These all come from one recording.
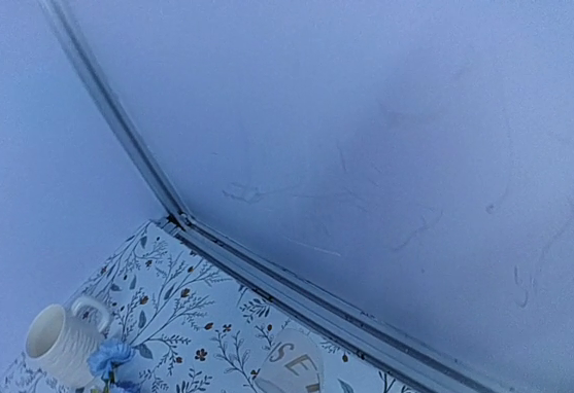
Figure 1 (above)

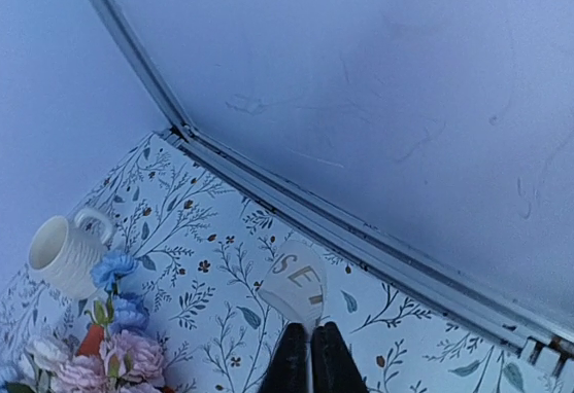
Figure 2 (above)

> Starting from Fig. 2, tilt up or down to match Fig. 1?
up
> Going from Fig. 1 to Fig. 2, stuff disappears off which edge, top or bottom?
top
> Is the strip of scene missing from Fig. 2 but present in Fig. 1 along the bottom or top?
top
